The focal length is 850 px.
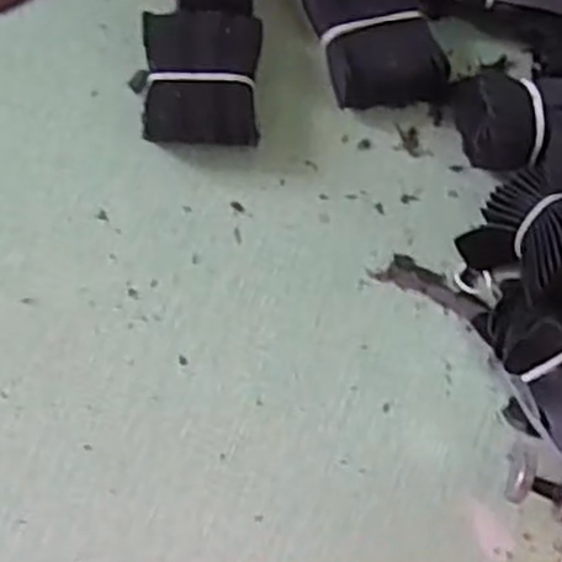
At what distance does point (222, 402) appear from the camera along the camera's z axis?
44.7 centimetres

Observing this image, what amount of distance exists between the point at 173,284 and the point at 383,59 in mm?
162

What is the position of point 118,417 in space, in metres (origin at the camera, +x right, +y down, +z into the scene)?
(-0.084, 0.070, 0.444)

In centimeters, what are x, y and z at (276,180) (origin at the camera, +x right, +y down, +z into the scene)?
(-0.2, -5.5, 46.3)

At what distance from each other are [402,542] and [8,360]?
0.225m

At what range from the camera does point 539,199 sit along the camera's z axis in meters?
0.420

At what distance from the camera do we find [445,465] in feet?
1.462

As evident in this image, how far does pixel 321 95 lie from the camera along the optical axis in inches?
18.39

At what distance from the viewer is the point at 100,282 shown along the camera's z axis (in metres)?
0.452

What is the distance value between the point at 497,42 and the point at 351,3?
91 mm

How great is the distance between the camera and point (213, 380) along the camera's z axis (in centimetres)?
44.8

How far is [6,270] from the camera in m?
0.450

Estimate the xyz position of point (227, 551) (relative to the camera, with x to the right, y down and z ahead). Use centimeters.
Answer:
(-2.7, 13.7, 43.7)

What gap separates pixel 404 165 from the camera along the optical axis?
46.6 cm

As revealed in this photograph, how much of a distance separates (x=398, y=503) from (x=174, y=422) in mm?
124

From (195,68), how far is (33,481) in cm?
22.7

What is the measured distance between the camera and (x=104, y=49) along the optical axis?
0.471 m

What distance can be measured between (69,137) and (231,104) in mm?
92
